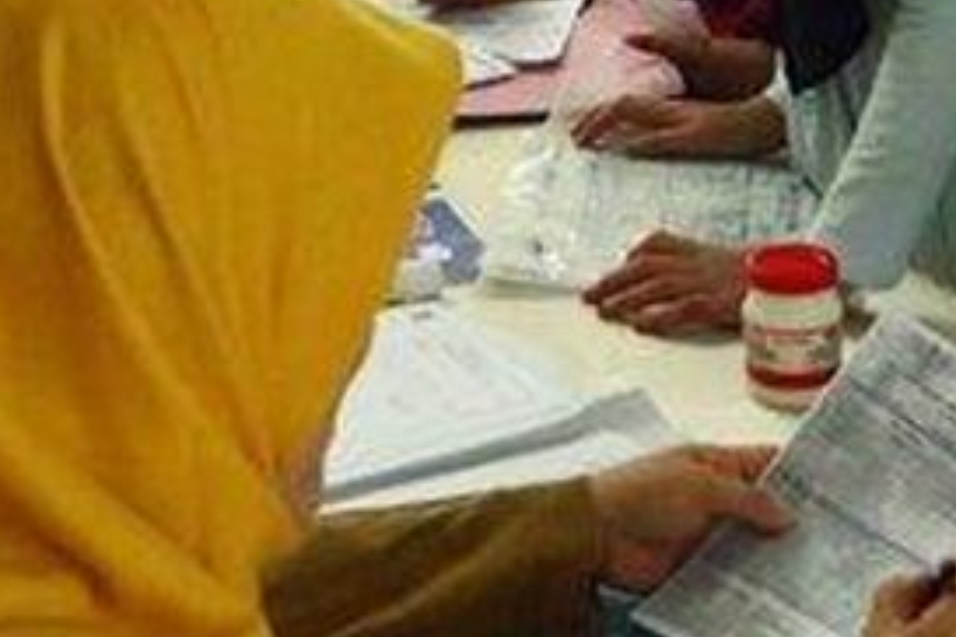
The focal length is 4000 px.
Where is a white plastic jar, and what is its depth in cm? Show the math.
Position in the image: (793, 323)
Edge pixels: (789, 411), (796, 243)
Size in the image = sqrt((796 - 789)**2 + (411 - 243)**2) = 168 px
Actual size ~ 8.2 cm
Depth = focal length * actual size / size in the image = 4000 * 8.2 / 168 = 195.2 cm
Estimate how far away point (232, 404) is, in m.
1.45
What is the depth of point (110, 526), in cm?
140.5
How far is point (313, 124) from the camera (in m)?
1.49
